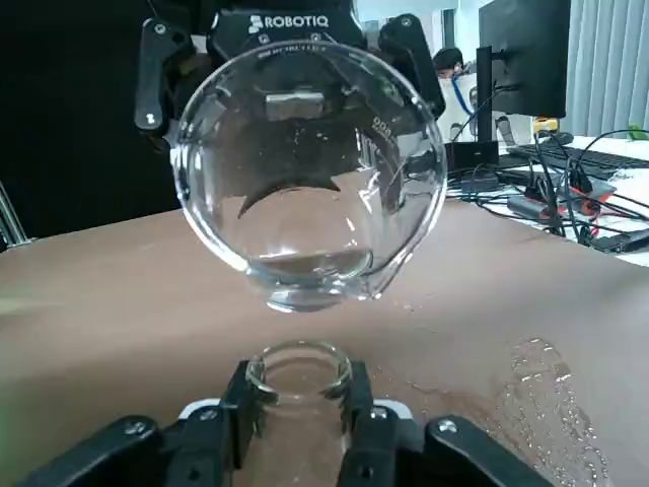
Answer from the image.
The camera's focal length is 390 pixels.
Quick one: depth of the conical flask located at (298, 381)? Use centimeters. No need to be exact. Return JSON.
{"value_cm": 16}
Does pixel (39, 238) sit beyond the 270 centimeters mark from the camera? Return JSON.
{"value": false}
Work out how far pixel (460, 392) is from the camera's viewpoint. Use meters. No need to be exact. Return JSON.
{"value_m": 0.35}
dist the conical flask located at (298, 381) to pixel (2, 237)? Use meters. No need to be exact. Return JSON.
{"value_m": 1.38}
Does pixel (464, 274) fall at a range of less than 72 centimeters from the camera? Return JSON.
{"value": true}
